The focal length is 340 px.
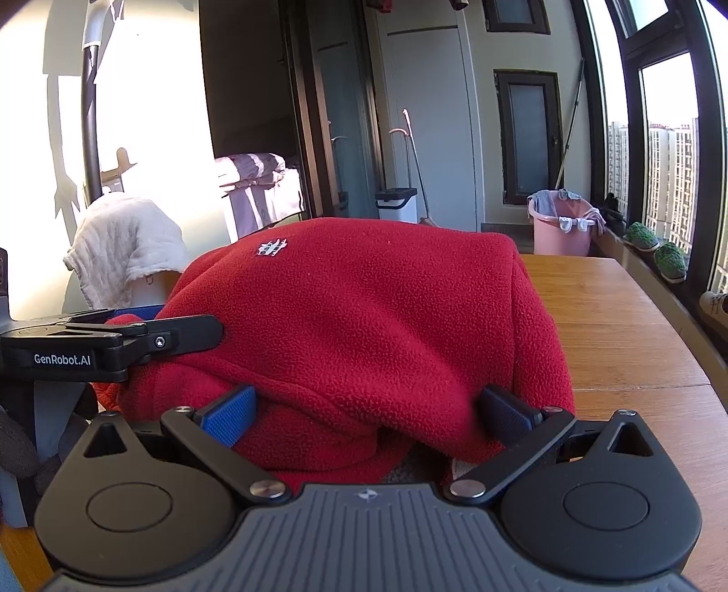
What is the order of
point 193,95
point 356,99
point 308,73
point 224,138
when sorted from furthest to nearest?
point 356,99 > point 224,138 > point 308,73 > point 193,95

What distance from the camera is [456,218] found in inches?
94.53

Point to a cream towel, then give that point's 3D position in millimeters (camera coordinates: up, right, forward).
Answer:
[123,251], at (78, -321, 357)

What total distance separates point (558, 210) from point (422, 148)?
1.035 metres

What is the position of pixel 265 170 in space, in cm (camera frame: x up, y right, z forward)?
(86.6, -63.8, 190.8)

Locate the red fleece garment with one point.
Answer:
(364, 328)

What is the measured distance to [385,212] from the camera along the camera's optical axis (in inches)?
77.77

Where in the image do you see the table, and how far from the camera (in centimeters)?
(614,319), 26.7 centimeters

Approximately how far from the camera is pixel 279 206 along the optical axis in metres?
2.250

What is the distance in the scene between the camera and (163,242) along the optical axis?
0.389 meters

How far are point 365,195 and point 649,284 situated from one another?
1965mm

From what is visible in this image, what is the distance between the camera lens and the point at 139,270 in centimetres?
35.0

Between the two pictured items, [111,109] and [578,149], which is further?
[578,149]

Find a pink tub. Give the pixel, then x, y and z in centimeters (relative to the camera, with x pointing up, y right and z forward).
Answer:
[562,243], at (36.6, 104.0, 161.1)

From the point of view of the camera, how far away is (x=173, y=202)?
2.266 feet

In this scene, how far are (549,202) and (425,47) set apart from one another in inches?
54.22

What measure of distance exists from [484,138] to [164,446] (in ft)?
8.261

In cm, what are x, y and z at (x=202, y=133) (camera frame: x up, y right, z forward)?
(47.3, -44.5, 74.4)

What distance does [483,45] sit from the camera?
1.725 metres

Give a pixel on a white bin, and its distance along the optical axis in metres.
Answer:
(397, 205), 1.908 metres

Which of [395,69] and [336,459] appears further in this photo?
[395,69]

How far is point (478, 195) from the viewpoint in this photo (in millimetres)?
2276
